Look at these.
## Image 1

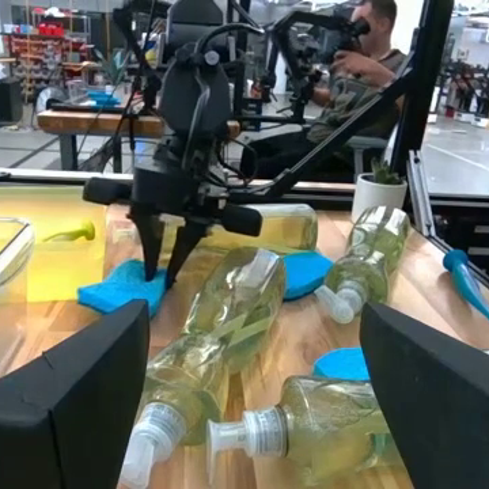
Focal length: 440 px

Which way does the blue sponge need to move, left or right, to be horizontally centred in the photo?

right

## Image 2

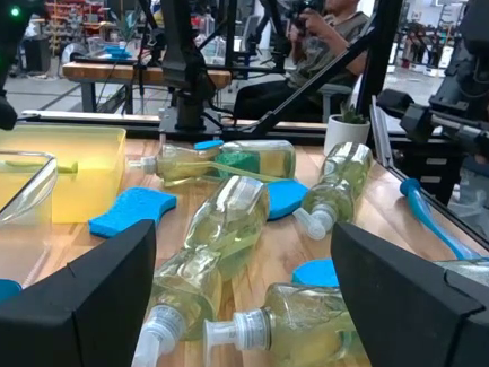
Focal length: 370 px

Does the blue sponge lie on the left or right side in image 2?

left

